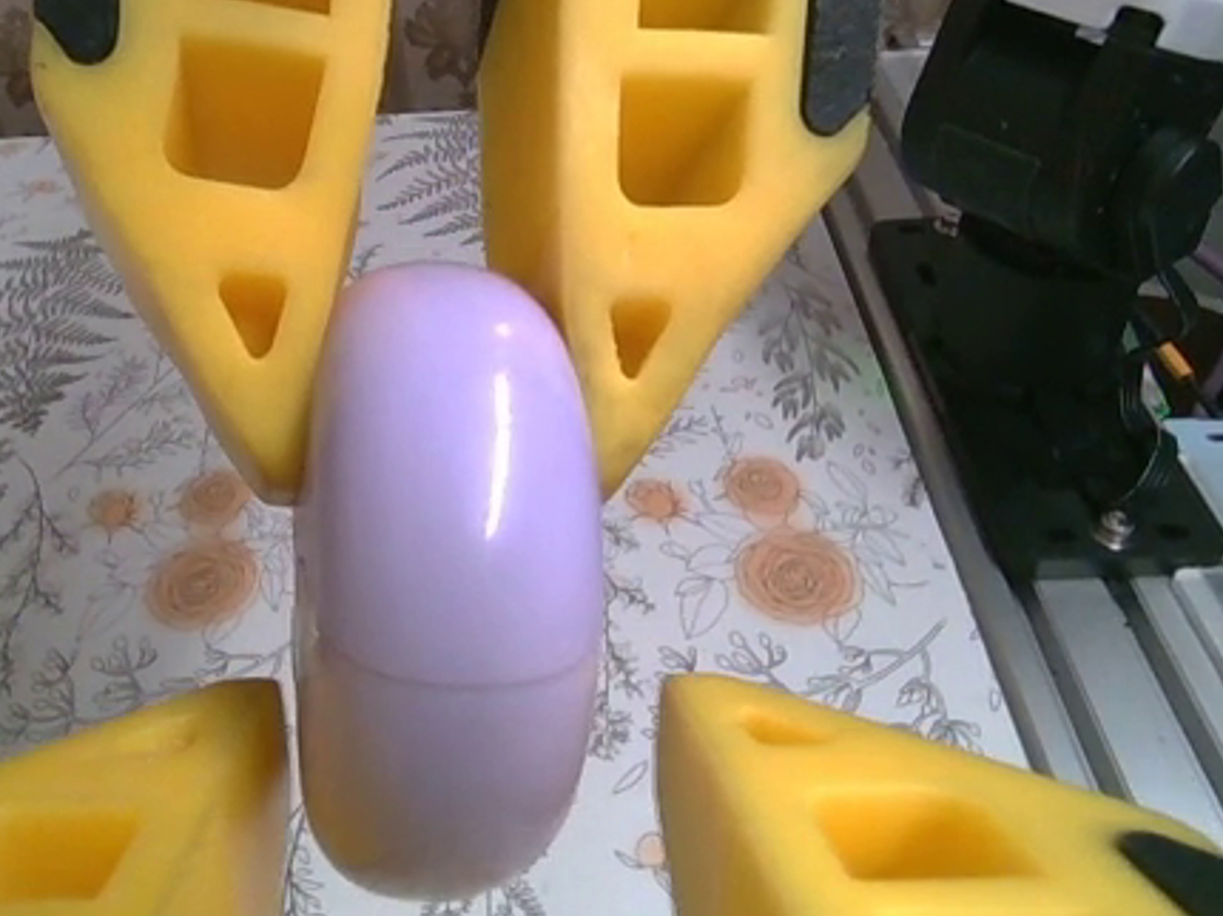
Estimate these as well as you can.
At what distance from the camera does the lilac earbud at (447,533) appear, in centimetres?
6.8 centimetres.
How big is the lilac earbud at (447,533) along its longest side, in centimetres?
4.4 centimetres.
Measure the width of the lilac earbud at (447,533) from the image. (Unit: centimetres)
2.0 centimetres.
